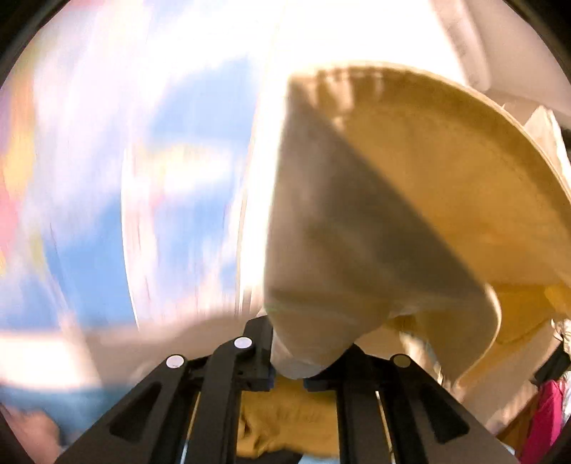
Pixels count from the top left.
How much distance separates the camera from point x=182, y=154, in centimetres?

It's 14.9 cm away.

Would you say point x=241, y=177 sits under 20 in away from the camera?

yes

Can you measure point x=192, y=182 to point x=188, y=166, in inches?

Straight line: 0.5 in.

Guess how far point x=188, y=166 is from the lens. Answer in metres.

Around 0.157 m.

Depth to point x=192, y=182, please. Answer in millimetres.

It's roughly 165 mm from the lens.

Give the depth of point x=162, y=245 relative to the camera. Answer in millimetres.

It's about 169 mm away.

